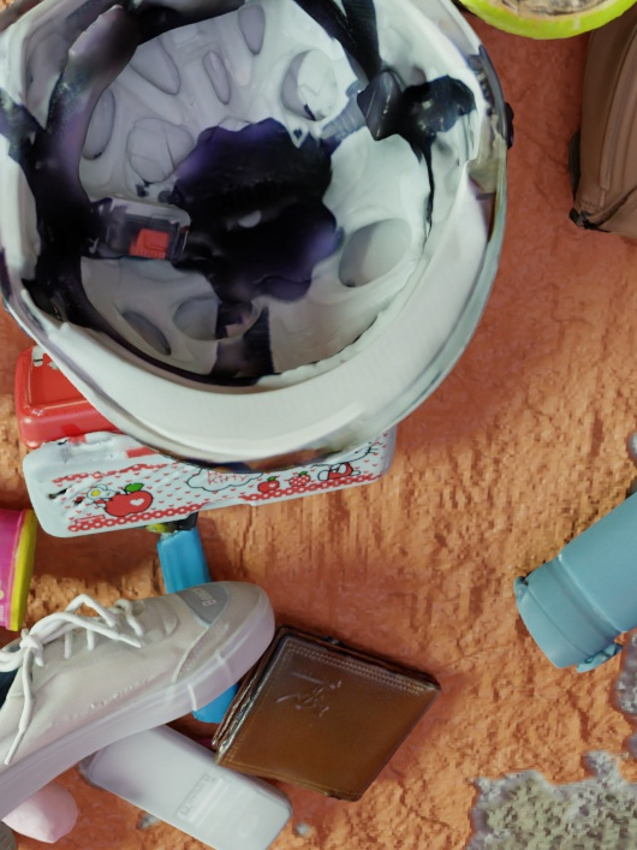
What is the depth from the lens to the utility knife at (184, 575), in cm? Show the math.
Opposite edges: (173, 522), (219, 722)
Real size across the view ≈ 12.9 cm
Size in pixels = √((219 - 173)² + (722 - 522)²) = 205 px
Focal length ≈ 1100 px
Distance from the camera = focal length · real size / size in pixels = 1100 · 12.9 / 205 = 69.2 cm
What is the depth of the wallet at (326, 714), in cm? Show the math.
Opposite edges: (238, 685), (401, 744)
Real size across the view ≈ 11.2 cm
Size in pixels = √((401 - 238)² + (744 - 685)²) = 173 px
Distance from the camera = focal length · real size / size in pixels = 1100 · 11.2 / 173 = 71.2 cm
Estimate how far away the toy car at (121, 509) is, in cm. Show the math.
Opposite edges: (36, 512), (210, 501)
Real size across the view ≈ 10.2 cm
Size in pixels = √((210 - 36)² + (512 - 501)²) = 174 px
Distance from the camera = focal length · real size / size in pixels = 1100 · 10.2 / 174 = 64.5 cm
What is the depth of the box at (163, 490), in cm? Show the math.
Opposite edges: (13, 377), (391, 464)
Real size across the view ≈ 21.4 cm
Size in pixels = √((391 - 13)² + (464 - 377)²) = 388 px
Distance from the camera = focal length · real size / size in pixels = 1100 · 21.4 / 388 = 60.7 cm
